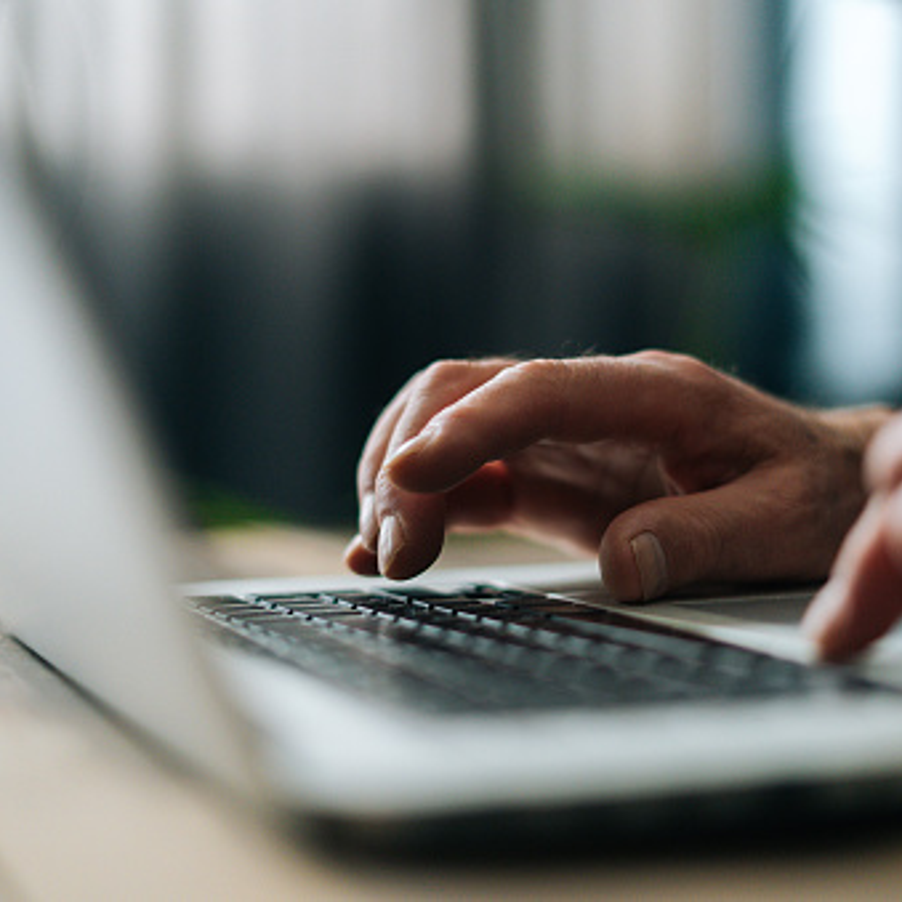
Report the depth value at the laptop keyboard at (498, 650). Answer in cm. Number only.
54
